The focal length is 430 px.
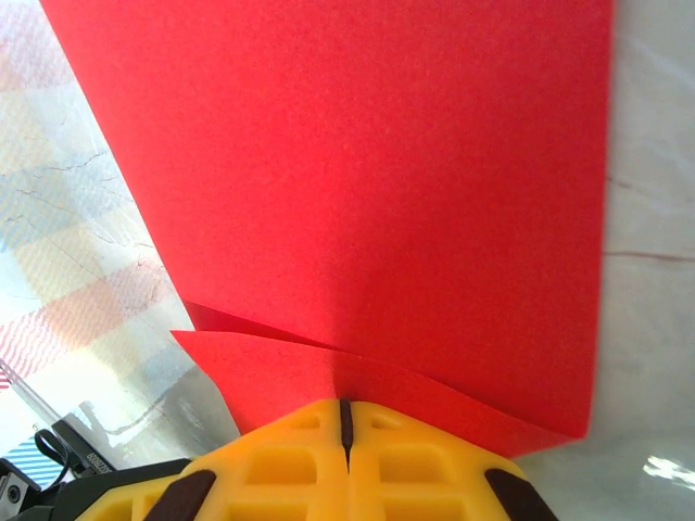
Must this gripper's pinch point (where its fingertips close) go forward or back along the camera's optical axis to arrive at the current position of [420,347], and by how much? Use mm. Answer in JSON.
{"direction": "back", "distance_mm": 19}

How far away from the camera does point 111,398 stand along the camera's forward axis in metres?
0.236

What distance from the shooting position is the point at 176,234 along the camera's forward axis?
104 millimetres

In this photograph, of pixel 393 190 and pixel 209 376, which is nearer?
pixel 393 190

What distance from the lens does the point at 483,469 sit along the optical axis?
0.203ft

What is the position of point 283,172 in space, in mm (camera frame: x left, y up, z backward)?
(10, 15, -72)

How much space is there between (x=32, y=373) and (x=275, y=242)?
425 millimetres

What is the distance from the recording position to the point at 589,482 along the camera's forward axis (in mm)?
63

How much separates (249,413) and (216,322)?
0.033 m

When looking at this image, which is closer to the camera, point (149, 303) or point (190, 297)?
point (190, 297)

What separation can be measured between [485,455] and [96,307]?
165 millimetres

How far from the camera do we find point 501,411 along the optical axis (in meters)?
0.068

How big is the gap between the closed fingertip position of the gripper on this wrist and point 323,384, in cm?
1.0

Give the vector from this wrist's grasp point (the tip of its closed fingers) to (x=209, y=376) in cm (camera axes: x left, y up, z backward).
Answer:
(4.3, 0.0, -3.8)

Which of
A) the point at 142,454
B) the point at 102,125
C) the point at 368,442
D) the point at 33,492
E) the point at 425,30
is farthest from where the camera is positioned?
the point at 142,454

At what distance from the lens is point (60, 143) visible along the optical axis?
0.122 meters

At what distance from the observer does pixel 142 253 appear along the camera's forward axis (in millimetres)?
122

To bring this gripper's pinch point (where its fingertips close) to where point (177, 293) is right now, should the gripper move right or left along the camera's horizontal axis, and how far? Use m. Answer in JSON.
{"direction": "left", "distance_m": 0.048}

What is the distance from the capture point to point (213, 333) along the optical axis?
4.47 inches

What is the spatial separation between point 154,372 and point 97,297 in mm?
37

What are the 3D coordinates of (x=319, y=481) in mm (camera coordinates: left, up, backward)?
(3, -31, -60)

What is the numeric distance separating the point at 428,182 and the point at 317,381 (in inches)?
2.31

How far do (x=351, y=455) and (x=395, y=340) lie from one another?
21mm

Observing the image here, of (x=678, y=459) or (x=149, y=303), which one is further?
(x=149, y=303)

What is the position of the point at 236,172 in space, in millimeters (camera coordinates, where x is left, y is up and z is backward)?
(20, 17, -80)

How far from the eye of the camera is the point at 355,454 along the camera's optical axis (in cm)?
6.7

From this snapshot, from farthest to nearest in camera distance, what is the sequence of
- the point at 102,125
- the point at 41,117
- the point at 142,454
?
the point at 142,454, the point at 41,117, the point at 102,125
